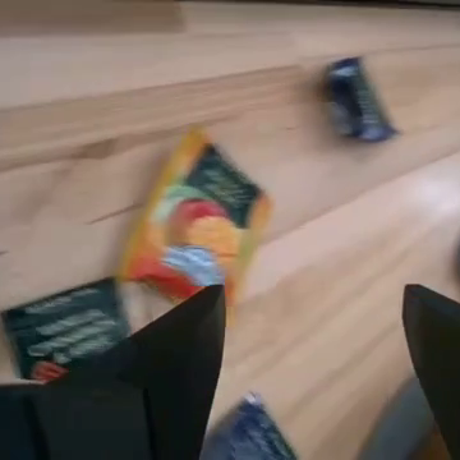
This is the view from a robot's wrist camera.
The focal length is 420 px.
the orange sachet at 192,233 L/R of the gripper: Left
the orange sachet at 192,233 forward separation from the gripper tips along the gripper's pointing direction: 8.0 cm
